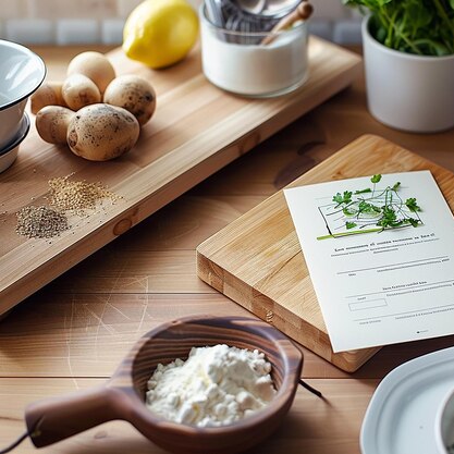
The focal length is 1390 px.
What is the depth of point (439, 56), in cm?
140.1
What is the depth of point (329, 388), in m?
1.158
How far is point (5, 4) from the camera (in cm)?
153.0
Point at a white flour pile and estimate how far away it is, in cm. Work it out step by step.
Location: (211, 387)
Opposite edges: (147, 396), (270, 377)
Size in the image = √((270 - 147)² + (396 - 377)²) = 124 px
Physical size ≈ 9.6 cm
Depth = focal length · physical size / size in the image = 1390 · 9.6 / 124 = 107.6 cm
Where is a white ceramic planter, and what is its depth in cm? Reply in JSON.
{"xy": [417, 86], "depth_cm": 141.0}
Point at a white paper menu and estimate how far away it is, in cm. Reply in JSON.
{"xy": [389, 260], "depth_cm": 123.5}
